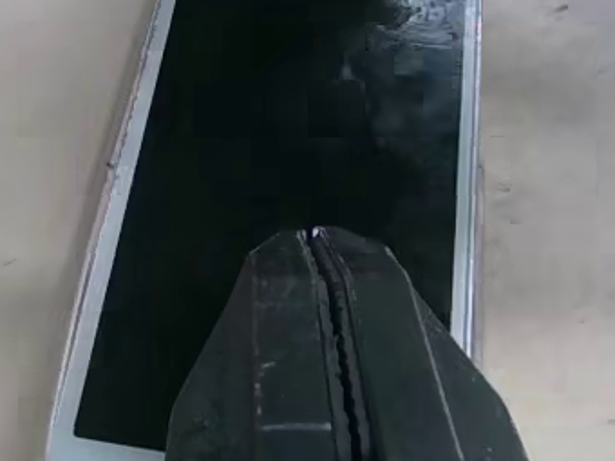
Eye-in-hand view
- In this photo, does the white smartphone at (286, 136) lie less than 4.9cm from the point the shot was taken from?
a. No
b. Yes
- a. No
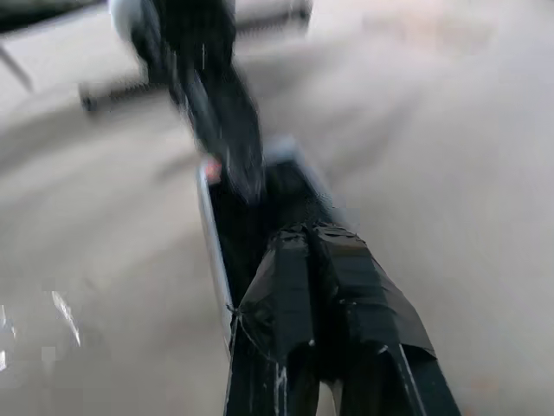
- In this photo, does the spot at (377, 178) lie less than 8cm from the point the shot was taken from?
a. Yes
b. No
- b. No
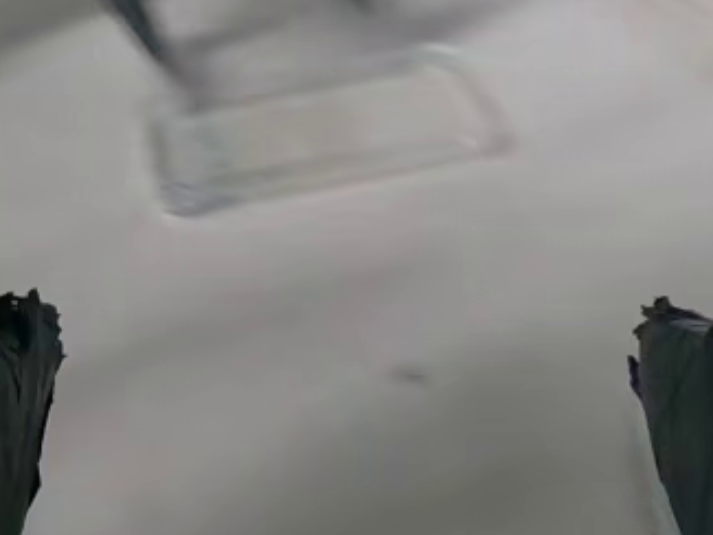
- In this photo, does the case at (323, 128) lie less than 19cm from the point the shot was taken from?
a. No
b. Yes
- a. No
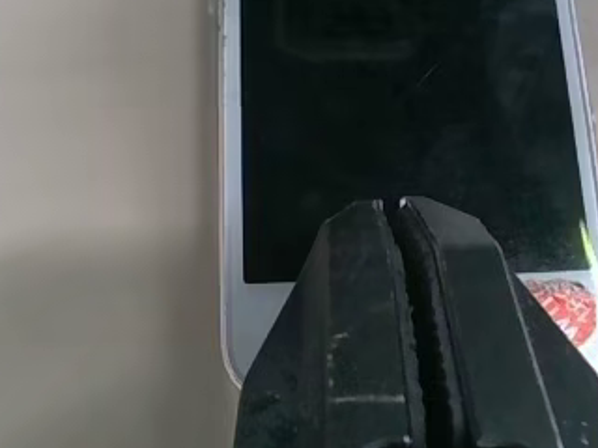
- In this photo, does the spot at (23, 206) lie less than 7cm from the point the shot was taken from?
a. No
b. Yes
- a. No
